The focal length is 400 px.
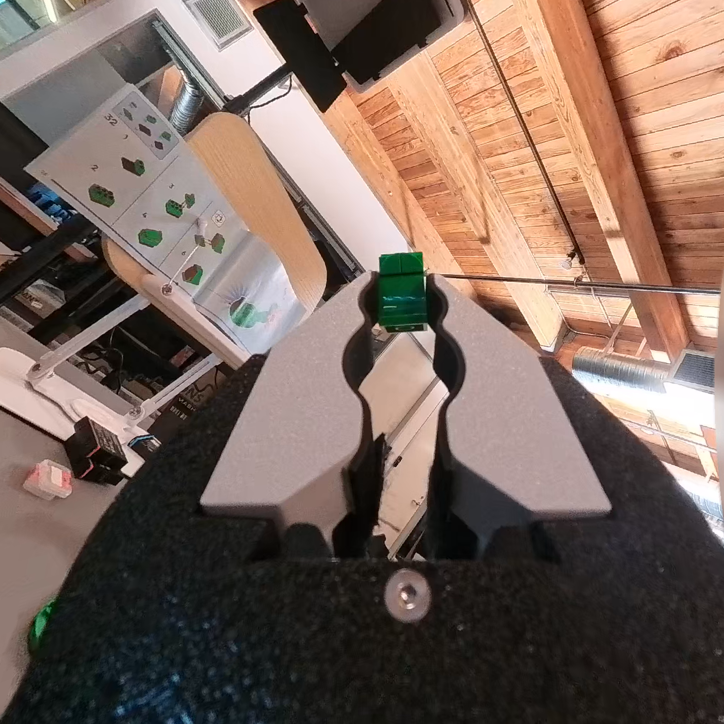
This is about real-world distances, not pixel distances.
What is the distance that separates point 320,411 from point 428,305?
0.06 metres

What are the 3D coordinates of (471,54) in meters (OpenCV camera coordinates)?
(0.798, -2.240, 2.571)

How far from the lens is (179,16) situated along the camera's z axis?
3.14 m

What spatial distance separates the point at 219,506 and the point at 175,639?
19 millimetres

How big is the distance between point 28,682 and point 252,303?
0.52 metres

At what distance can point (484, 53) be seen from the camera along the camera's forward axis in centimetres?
250.1

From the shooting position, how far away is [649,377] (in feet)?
9.41

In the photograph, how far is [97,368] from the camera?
10.337 ft

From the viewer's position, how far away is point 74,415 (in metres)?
0.47

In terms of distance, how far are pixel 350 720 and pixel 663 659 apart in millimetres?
35

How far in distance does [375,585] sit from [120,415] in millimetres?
619

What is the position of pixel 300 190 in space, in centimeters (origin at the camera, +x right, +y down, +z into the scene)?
(-59.0, -178.5, 396.1)

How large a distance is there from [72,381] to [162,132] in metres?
0.36

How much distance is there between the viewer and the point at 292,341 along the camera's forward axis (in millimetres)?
102

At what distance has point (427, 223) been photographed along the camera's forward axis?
4606 mm

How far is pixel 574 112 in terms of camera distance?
2.05 meters

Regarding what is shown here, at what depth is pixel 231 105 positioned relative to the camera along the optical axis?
637mm

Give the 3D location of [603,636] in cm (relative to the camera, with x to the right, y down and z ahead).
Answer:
(2.8, 3.1, 4.8)
